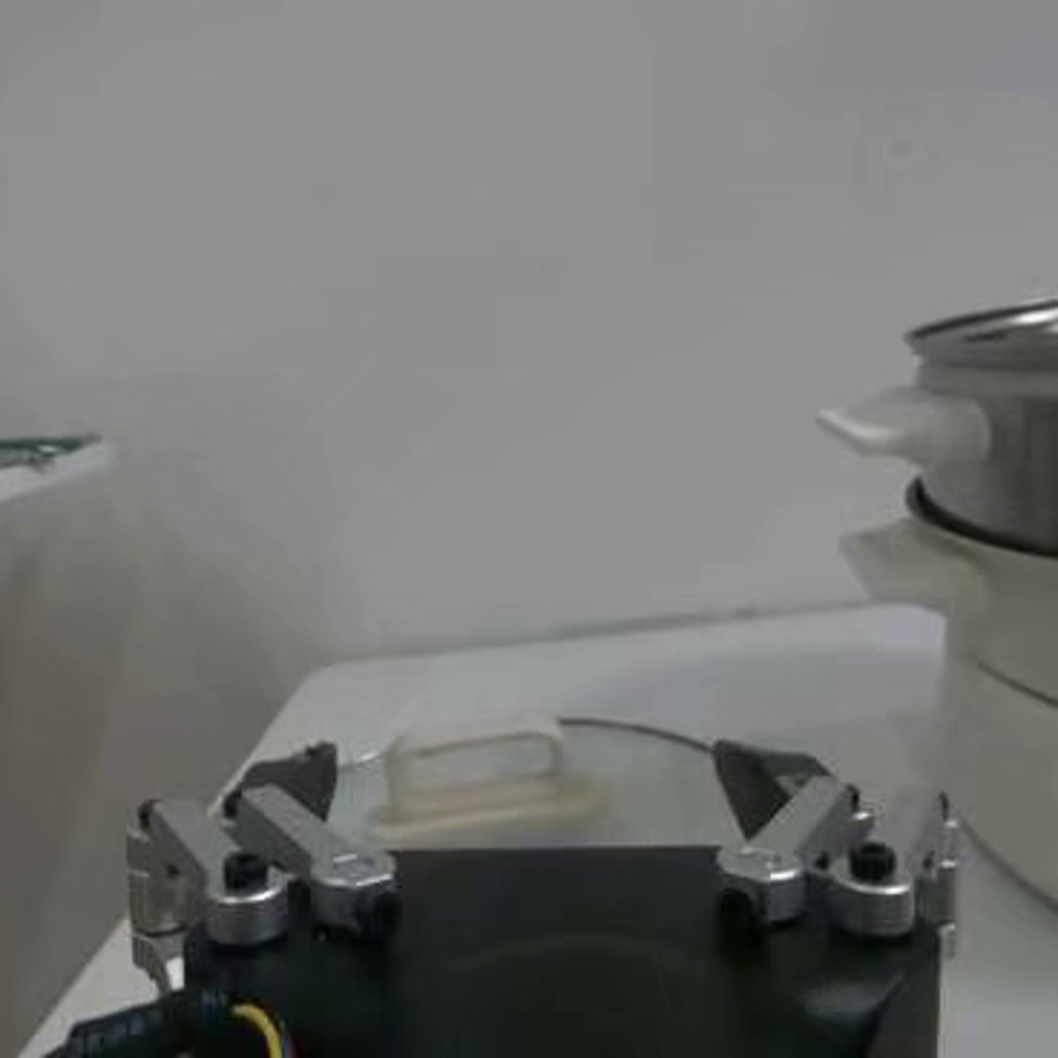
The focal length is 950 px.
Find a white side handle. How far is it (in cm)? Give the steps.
Location: (915, 424)
Edge pixels: (831, 409), (986, 442)
Apparent span = sqrt((986 - 831)^2 + (442 - 409)^2) = 158 px
Actual span ≈ 6.4 cm
Depth = focal length * actual span / apparent span = 950 * 6.4 / 158 = 38.5 cm
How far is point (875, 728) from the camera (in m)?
0.529
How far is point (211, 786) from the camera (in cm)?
83.5
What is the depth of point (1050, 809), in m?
0.345
